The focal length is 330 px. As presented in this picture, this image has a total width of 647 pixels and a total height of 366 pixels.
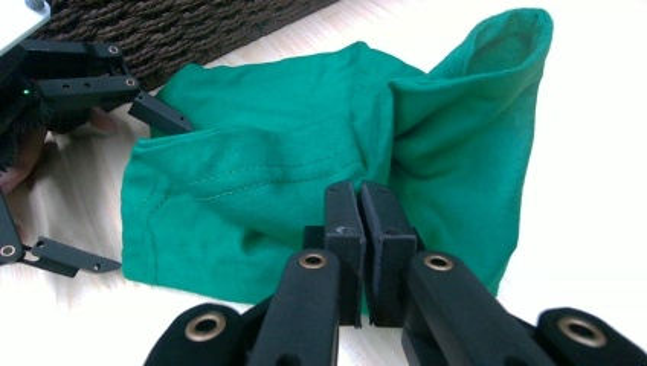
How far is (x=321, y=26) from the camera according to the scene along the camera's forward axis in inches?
11.62

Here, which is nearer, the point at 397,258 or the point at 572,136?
the point at 397,258

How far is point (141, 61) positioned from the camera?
0.819ft

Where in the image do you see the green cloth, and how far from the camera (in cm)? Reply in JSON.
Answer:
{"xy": [305, 176], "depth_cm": 18.9}

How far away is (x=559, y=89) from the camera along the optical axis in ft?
0.77

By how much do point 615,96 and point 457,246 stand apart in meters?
0.17

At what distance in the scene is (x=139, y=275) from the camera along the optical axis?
186 mm

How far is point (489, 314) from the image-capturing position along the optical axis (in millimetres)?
55

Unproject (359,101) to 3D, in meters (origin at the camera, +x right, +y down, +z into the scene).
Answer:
(0.025, -0.057, 0.230)

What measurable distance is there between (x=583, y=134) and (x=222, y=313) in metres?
0.25

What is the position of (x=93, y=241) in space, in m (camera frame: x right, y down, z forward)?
(-0.143, 0.037, 0.205)

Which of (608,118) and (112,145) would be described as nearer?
(608,118)

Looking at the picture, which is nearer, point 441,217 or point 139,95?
point 441,217

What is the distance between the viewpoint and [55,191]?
8.98 inches

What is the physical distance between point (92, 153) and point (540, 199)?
303mm

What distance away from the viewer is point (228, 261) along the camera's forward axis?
181 mm

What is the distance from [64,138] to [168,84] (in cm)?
9.2

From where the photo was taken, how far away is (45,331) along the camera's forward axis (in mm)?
181
